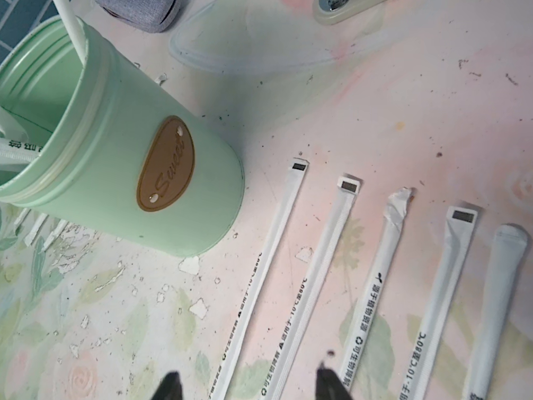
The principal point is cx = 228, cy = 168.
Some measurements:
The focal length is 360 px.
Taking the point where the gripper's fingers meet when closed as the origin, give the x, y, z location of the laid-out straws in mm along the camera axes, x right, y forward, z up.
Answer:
(139, 97, -4)
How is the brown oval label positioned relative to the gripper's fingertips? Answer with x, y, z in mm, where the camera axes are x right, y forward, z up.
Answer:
(-45, 123, 60)
